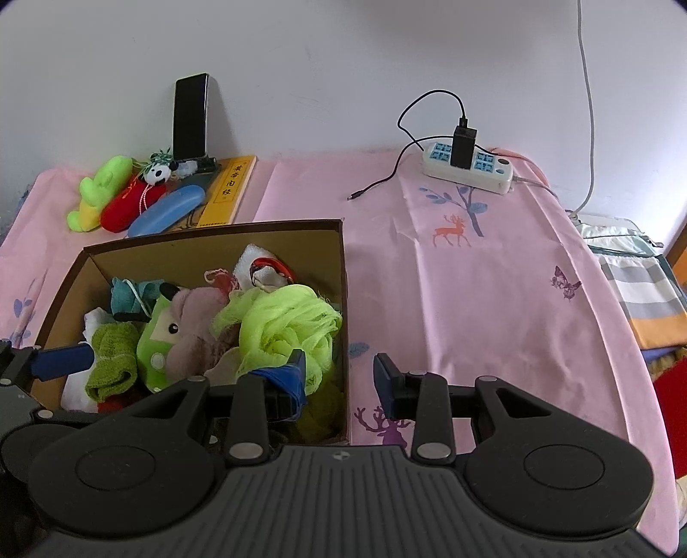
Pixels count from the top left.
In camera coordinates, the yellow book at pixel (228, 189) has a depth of 0.513 m.
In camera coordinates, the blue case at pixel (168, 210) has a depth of 0.440 m.
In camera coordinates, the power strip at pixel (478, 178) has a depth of 0.487 m.
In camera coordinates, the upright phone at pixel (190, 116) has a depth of 0.466 m.
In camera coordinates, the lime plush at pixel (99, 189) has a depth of 0.451 m.
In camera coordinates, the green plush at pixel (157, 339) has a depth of 0.248 m.
